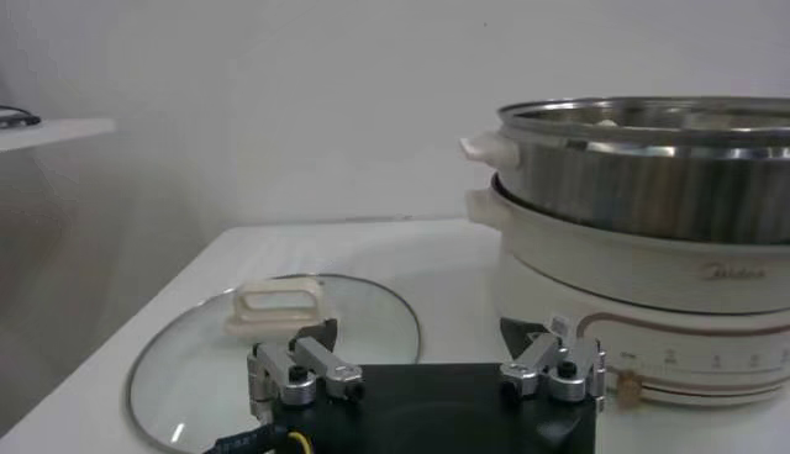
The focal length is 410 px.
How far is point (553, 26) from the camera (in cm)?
63.8
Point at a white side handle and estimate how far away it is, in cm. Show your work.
Pixel: (489, 148)
Edge pixels: (462, 150), (519, 150)
Size in the image = 519 - 462 = 57 px
Actual size ≈ 4.9 cm
Depth = focal length · actual size / size in the image = 410 · 4.9 / 57 = 35.2 cm
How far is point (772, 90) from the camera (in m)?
0.68
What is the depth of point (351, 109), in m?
0.68
